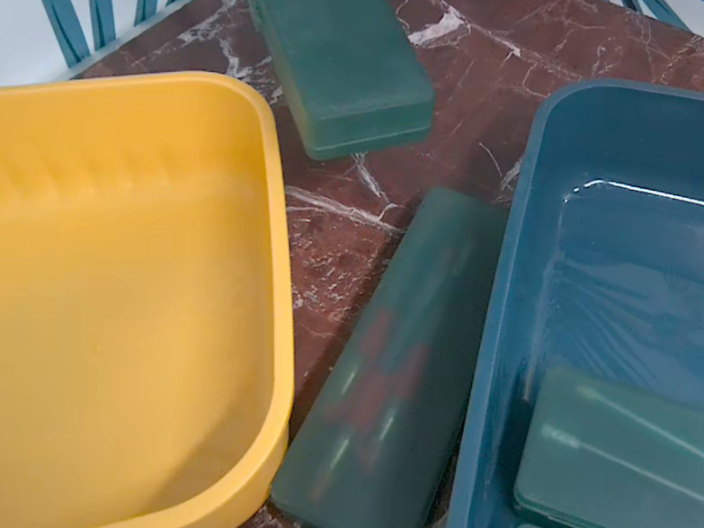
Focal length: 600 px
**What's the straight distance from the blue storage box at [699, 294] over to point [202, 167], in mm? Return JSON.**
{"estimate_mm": 321}

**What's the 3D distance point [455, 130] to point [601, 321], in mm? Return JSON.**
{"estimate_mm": 179}

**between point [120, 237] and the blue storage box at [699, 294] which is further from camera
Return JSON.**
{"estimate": "point [120, 237]"}

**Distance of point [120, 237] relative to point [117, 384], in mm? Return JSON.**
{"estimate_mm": 95}

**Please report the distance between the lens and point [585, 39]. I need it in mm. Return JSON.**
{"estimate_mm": 497}

